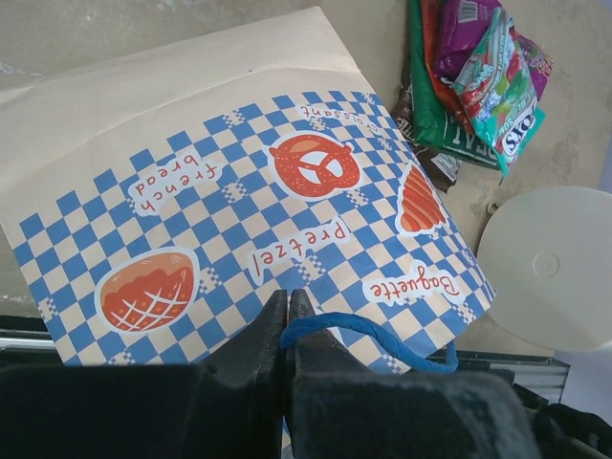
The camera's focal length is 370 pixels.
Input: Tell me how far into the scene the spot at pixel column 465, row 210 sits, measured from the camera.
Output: 61.3 centimetres.
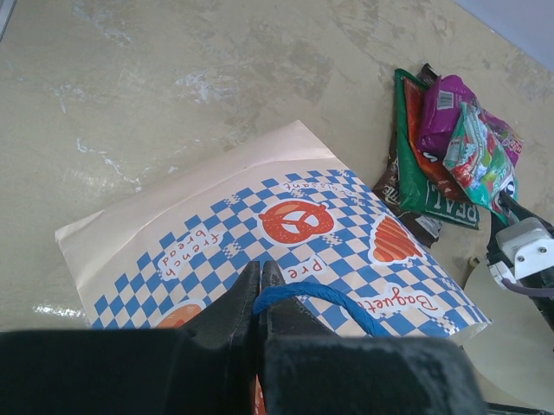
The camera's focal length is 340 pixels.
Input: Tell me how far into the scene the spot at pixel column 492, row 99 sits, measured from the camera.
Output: 64.9 centimetres.
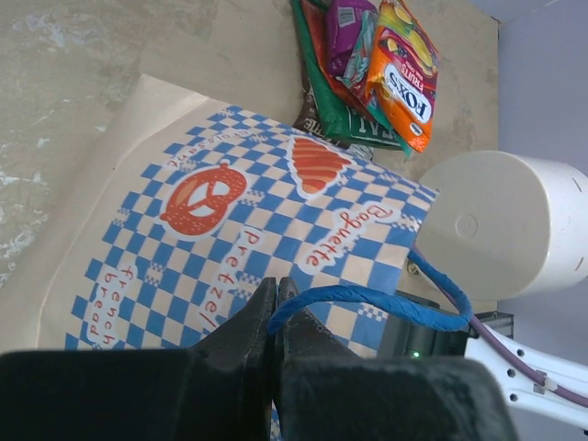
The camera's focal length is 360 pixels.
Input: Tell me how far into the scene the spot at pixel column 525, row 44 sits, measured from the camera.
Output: 86.1 centimetres.
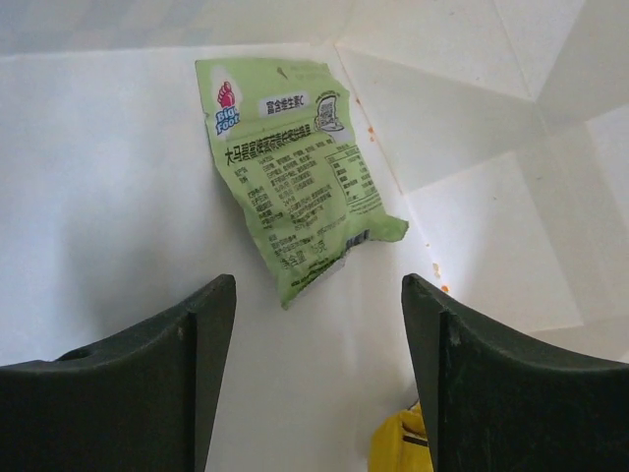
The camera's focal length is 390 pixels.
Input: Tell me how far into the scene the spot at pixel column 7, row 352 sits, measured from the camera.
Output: 11.4 centimetres.
